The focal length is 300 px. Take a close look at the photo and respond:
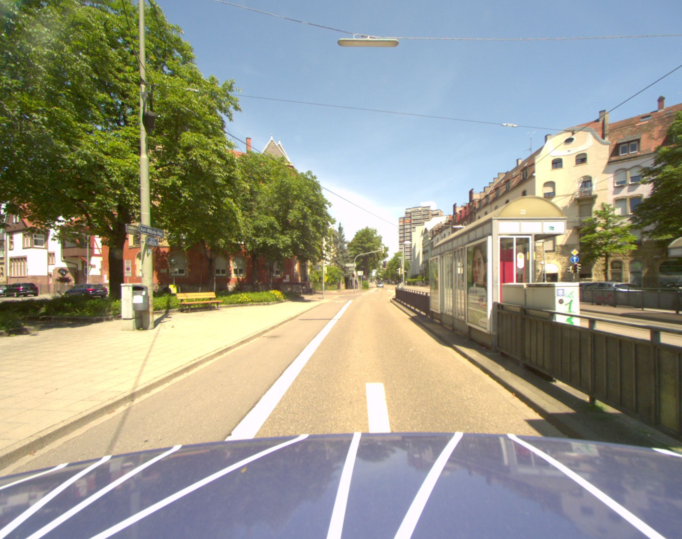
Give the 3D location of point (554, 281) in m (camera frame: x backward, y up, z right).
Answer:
(-38.06, -1.62, 28.38)

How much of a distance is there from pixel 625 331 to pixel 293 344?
10309 millimetres

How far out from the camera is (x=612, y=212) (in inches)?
1301

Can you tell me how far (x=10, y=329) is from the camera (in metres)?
7.99

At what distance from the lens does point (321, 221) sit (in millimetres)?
21771

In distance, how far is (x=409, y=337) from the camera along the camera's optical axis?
8.45m

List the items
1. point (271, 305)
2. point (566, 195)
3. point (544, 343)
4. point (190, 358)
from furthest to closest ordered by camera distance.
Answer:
point (566, 195) > point (271, 305) > point (190, 358) > point (544, 343)

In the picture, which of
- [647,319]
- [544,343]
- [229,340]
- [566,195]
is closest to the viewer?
[544,343]

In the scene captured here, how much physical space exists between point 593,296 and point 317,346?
15.9m

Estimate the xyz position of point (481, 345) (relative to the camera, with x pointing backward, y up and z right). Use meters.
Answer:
(-5.97, -1.58, 2.93)

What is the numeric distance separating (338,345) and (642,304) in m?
14.0

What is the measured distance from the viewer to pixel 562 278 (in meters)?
35.8

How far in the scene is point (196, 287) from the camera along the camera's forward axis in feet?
112

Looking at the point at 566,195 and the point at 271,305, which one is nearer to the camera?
the point at 271,305

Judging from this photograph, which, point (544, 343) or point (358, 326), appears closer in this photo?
point (544, 343)

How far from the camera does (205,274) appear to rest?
34948mm

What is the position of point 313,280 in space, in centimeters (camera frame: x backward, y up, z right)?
(-4425, -165, -391)

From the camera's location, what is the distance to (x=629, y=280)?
31.7 m

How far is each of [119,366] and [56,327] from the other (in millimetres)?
6844

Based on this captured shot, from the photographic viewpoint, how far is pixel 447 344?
23.1ft

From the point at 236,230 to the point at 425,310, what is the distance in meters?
12.7

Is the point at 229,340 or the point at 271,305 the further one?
the point at 271,305

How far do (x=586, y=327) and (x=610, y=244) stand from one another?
28.5 meters
